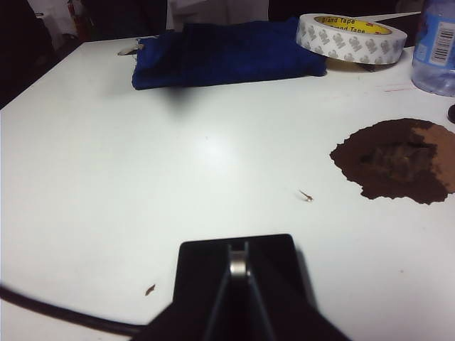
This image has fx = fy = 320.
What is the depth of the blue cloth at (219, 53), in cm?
35.3
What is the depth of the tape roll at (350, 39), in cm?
32.0
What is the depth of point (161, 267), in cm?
15.9
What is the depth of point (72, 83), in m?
0.344
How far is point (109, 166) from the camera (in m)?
0.222
